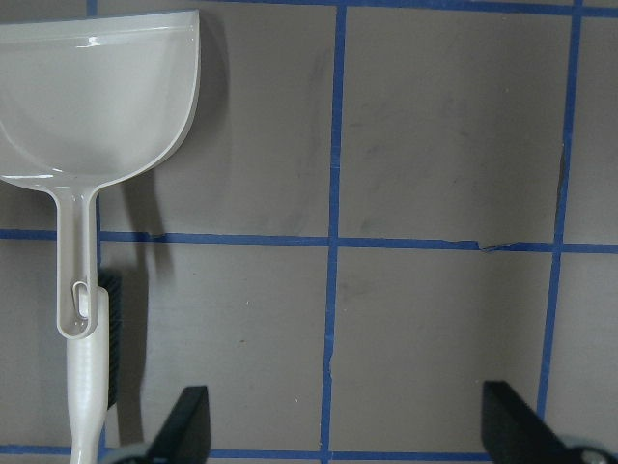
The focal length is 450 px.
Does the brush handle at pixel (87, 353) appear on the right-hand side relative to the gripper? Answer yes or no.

No.

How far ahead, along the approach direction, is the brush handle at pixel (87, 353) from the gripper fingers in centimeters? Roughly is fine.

24

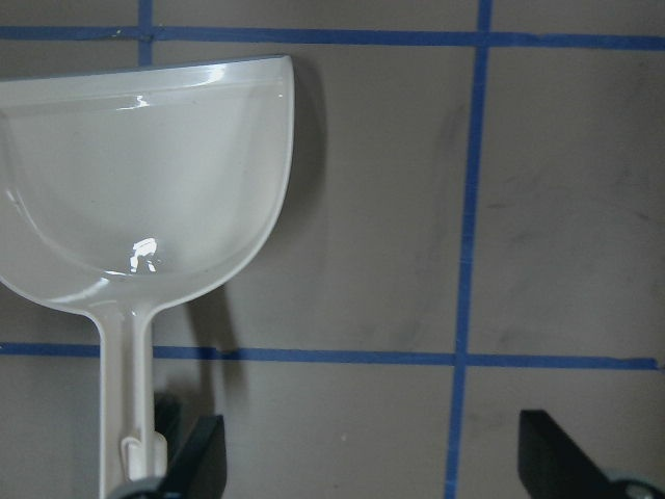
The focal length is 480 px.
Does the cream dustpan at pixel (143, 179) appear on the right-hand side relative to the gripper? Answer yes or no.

No.

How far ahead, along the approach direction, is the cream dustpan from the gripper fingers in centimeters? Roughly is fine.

21

